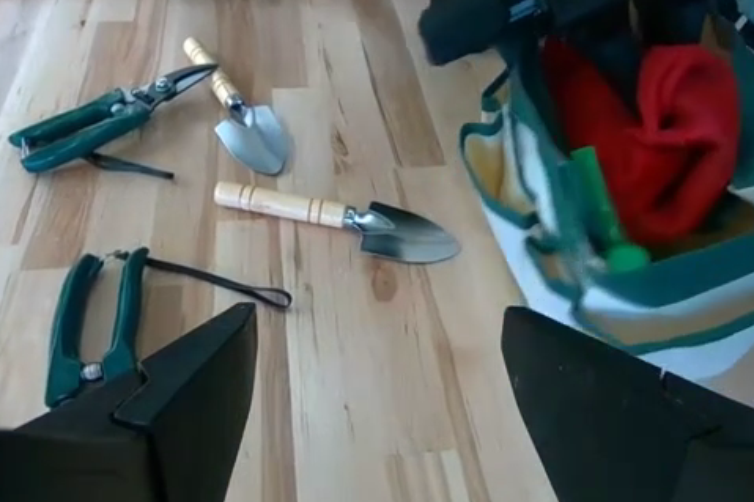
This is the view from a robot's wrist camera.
Am I to the right of the bag seen at (685, 310), meaning I should slide left? (Y/N)
N.
Am I to the right of the wooden handle seen at (247, 197), meaning I should slide left? (Y/N)
Y.
Am I to the right of the trowel seen at (402, 236), meaning I should slide left? (Y/N)
N.
Range to the trowel seen at (402, 236)? No need to be exact. Say it as you would aloud.
Thirty-six centimetres.
